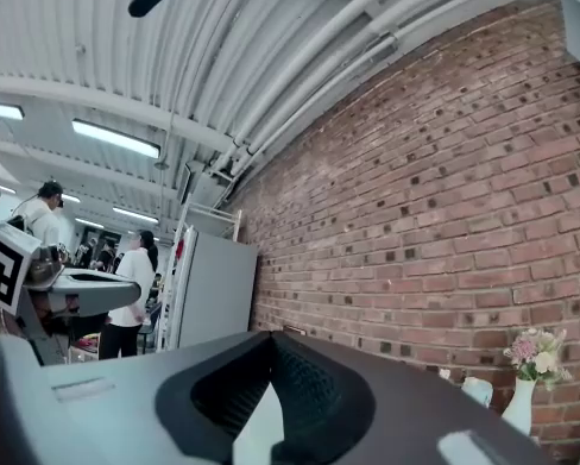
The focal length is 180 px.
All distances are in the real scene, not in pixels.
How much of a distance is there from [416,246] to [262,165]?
1779 mm

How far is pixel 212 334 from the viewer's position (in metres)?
1.012

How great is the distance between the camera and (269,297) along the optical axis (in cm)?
121.0

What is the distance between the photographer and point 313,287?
928mm

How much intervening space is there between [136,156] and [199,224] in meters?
1.801

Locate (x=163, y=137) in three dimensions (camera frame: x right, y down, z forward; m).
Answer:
(-1.590, -1.252, 1.839)

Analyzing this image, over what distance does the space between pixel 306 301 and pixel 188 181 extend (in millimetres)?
2385

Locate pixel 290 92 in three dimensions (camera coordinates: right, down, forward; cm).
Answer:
(2.3, -106.6, 118.2)

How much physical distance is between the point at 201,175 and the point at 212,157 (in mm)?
311

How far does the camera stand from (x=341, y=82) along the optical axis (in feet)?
3.333

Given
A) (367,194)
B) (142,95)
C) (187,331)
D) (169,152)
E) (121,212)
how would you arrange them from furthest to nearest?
(121,212) > (169,152) > (142,95) > (187,331) > (367,194)

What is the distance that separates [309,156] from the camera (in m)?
1.283

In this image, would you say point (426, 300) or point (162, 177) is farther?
point (162, 177)

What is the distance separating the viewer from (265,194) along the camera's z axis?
1723 millimetres

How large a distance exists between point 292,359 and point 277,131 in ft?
5.365

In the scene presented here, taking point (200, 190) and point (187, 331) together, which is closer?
point (187, 331)

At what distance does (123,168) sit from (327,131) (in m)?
3.474

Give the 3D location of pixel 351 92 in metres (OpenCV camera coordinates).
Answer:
(0.452, -1.000, 1.087)

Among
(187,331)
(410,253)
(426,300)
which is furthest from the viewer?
(187,331)

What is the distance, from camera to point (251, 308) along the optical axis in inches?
53.28

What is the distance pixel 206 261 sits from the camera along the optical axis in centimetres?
109.7

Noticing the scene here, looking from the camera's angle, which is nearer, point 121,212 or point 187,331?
point 187,331

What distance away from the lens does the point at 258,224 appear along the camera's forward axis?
1666mm
